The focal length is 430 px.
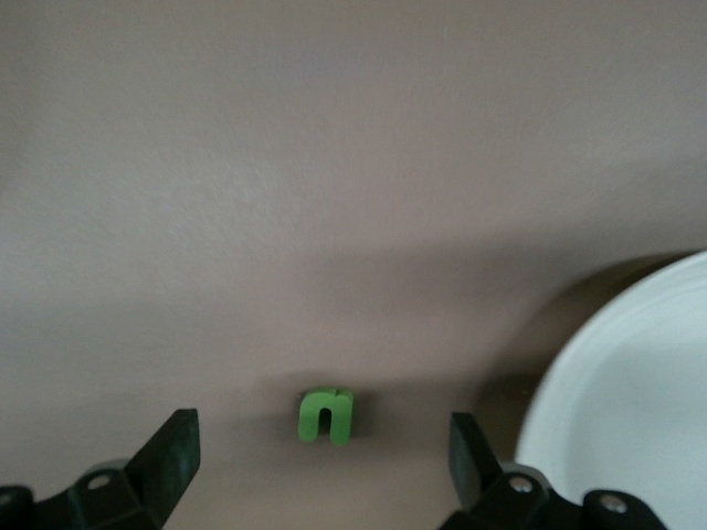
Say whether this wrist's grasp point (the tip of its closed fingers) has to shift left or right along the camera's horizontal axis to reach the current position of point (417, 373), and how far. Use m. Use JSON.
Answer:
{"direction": "right", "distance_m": 0.039}

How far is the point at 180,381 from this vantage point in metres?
0.205

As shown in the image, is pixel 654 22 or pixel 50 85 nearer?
pixel 654 22

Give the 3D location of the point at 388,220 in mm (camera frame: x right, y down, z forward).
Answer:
(14, -21, 192)

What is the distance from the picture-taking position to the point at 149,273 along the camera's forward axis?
20.2 centimetres

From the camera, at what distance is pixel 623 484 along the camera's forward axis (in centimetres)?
18.8

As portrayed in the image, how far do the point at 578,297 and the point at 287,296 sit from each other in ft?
0.426

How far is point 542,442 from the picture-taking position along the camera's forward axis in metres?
0.180

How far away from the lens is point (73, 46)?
7.73 inches

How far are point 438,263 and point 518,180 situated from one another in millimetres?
50

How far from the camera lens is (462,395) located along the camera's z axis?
0.640 feet

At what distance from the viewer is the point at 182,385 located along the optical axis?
205 millimetres

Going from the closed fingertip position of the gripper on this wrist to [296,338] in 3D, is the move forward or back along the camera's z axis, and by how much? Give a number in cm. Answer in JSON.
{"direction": "forward", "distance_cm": 3.5}

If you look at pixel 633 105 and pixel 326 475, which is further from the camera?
pixel 326 475

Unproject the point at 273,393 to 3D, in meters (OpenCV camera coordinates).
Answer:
(-0.039, 0.060, 0.202)

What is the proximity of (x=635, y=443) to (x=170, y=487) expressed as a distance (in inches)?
7.42

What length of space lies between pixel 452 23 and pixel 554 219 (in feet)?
0.313

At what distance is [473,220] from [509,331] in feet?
0.172

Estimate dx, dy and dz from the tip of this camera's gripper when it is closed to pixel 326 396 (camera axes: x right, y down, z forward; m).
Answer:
(-0.003, -0.001, 0.028)

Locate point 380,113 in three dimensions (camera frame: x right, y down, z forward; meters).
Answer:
(0.011, -0.068, 0.188)

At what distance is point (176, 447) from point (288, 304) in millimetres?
83

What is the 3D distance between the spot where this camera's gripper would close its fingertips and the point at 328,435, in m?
0.043

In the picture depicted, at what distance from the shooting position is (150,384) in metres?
0.206

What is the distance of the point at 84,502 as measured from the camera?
0.314ft
